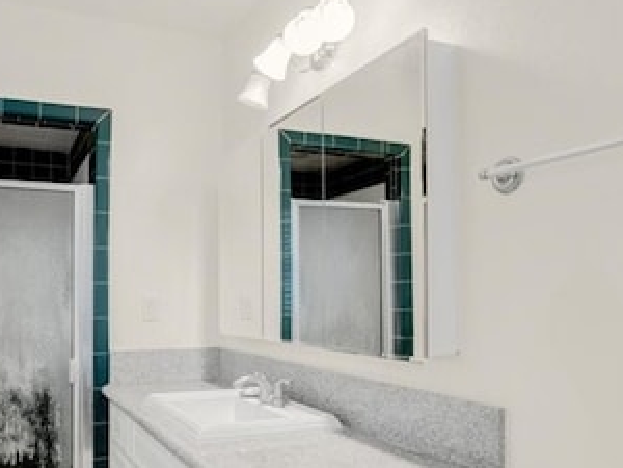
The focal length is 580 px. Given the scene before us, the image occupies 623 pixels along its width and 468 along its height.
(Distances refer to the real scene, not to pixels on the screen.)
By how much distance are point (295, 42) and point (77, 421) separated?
1788mm

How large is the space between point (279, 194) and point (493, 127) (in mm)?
874

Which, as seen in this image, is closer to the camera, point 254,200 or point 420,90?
point 420,90

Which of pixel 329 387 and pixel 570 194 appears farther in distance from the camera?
pixel 329 387

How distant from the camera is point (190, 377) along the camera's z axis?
2544mm

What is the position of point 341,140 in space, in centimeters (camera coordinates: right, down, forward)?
(7, -27, 186)

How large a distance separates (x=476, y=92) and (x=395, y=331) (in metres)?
0.59

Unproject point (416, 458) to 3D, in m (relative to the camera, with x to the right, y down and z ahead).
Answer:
(0.25, 0.56, 1.45)

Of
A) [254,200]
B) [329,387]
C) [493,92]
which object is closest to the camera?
[493,92]

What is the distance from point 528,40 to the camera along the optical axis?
4.54 ft

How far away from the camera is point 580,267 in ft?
4.01

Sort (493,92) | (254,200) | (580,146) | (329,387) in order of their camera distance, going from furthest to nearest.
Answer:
1. (254,200)
2. (329,387)
3. (493,92)
4. (580,146)

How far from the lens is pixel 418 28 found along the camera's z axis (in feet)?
5.51

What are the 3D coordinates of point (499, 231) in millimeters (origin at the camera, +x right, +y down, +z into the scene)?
(398, 7, 1390)

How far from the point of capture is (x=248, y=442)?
5.02 ft

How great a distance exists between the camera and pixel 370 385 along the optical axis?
170 centimetres

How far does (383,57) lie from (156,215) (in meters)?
1.31

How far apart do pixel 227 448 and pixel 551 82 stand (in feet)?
3.64

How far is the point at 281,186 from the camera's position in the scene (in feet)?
6.98

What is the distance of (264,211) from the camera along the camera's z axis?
221cm

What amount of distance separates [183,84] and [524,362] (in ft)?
6.68

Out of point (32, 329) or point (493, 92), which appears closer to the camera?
point (493, 92)

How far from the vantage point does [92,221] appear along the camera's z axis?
2.49 m
